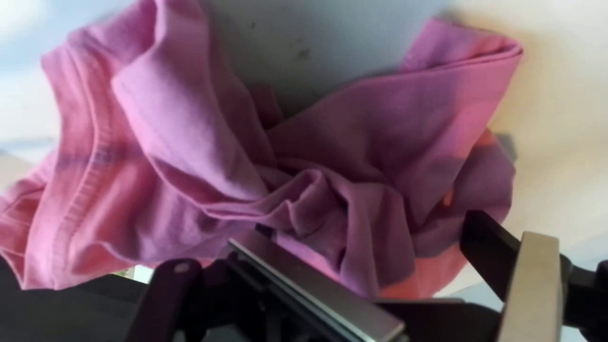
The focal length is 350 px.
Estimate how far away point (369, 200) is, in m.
0.136
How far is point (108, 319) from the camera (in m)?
0.850
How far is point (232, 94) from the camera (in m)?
0.118
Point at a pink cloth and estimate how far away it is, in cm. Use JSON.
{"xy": [294, 189], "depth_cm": 12.6}
